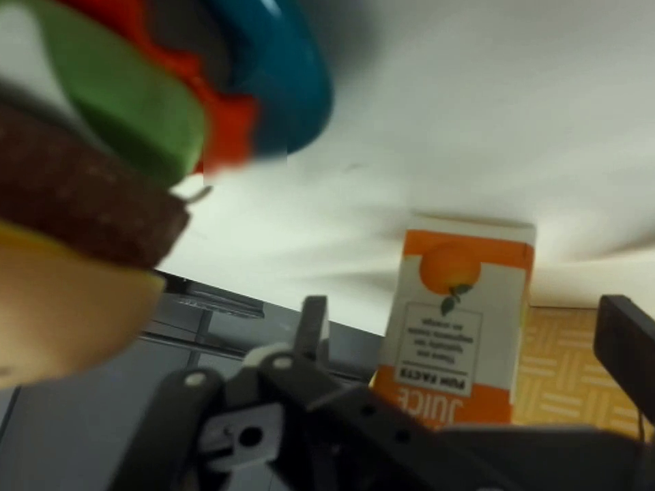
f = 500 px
Prompt: Estimate how far the burger-shaped toy at pixel x=55, y=157 lies from the orange-and-white juice carton at pixel x=449, y=320 in the physical scene. Give it in centimeters. Digits only.
Response: 11.0

Prompt: From the camera, how far is the burger-shaped toy at pixel x=55, y=157? Give it in centimeters. Digits only.
Response: 6.1

Prompt: depth from camera for the orange-and-white juice carton at pixel x=449, y=320
Give it in centimeters. Digits only.
Response: 14.2

Prompt: Would you say the surface at x=159, y=54 lies more than 10 cm from where the camera is?
Response: No.

Prompt: Which one's nearer, the surface at x=332, y=145 or the surface at x=585, y=311?
Response: surface at x=332, y=145

Prompt: How far does the camera sit from the surface at x=148, y=267? Give it in centimeters. Digits only.
Response: 7.7

